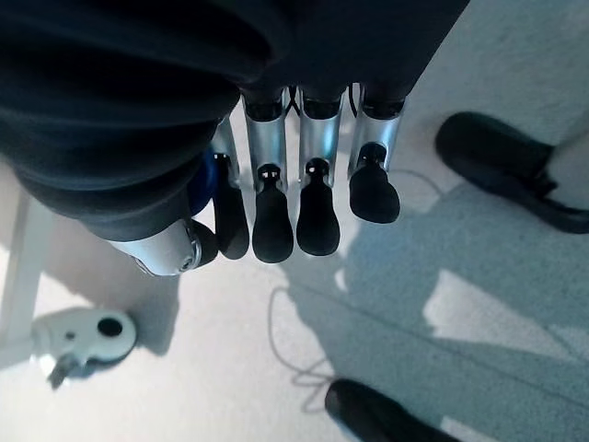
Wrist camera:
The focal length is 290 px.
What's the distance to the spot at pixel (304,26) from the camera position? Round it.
Approximately 6cm.
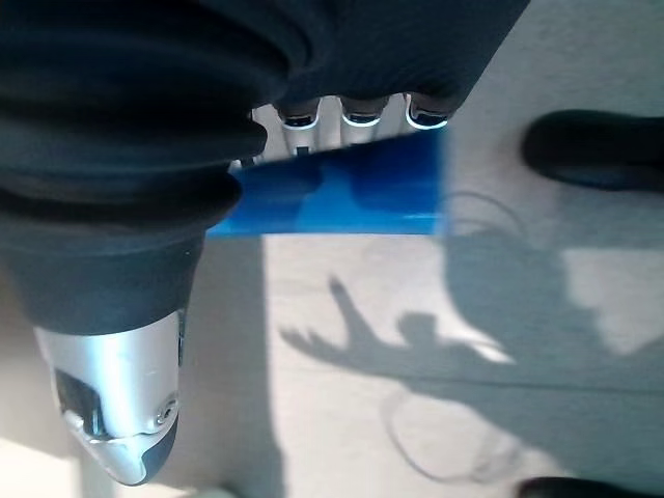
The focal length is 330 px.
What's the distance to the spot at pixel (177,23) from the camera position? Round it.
Approximately 4cm.
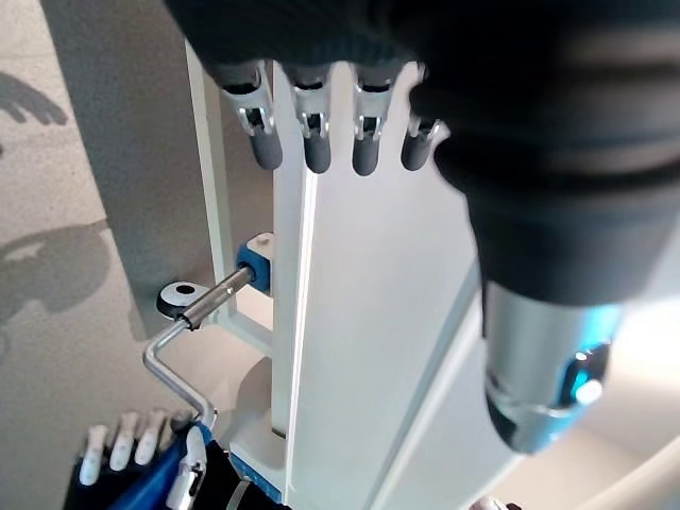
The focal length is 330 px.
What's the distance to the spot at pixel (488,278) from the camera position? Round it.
Approximately 7cm.
